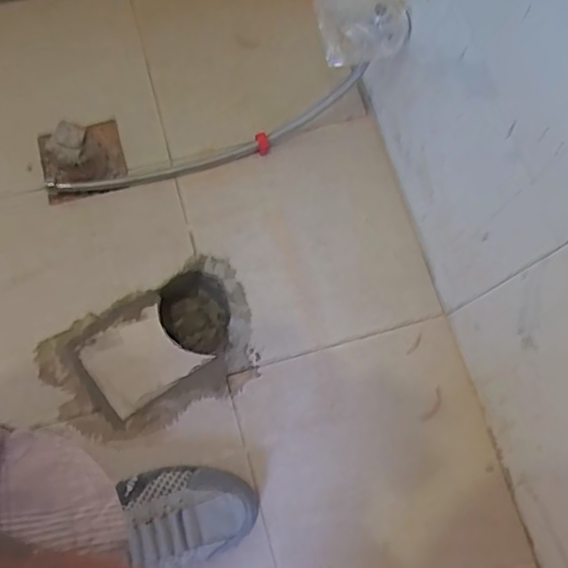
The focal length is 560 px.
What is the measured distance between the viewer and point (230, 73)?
77.9 cm

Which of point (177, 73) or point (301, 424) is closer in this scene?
point (301, 424)

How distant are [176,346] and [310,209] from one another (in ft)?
0.806

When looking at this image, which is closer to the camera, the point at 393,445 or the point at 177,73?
the point at 393,445

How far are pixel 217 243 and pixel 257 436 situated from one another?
244 millimetres

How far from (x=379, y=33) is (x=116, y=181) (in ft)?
1.207

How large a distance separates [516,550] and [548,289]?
1.105 ft

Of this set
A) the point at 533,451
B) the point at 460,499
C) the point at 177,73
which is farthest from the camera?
the point at 177,73

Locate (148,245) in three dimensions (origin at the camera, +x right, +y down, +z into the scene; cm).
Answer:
(-17.3, -4.9, 71.9)

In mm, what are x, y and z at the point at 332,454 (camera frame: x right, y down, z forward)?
(58, 203, 665)

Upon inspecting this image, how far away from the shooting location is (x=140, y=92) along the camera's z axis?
0.761m

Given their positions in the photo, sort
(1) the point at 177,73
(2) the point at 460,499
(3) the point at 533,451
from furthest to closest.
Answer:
(1) the point at 177,73, (2) the point at 460,499, (3) the point at 533,451

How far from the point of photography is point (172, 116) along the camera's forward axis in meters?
0.793

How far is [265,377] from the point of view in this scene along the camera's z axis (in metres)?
0.686

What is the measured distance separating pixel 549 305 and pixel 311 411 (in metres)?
0.303

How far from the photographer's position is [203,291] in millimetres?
755

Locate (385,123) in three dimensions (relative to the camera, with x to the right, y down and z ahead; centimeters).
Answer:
(13.5, -21.3, 74.3)

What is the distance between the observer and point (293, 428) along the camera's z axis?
2.183 ft

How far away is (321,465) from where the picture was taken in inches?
26.10

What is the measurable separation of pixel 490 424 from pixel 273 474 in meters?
0.263

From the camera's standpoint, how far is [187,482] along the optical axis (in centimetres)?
61.4

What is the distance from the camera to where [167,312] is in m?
0.765
